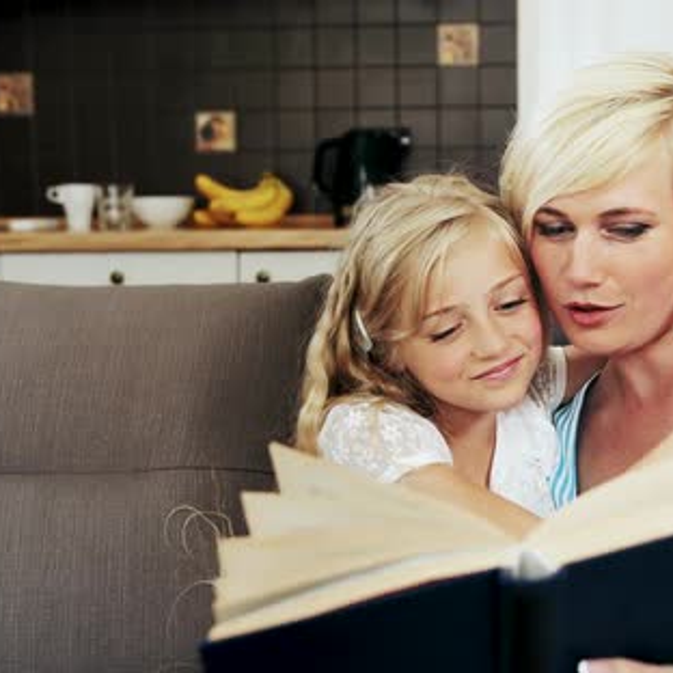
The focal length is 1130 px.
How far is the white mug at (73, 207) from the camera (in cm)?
352.0
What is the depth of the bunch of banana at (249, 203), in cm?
361.9
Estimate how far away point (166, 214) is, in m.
3.54
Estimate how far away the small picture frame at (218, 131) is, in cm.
388.9
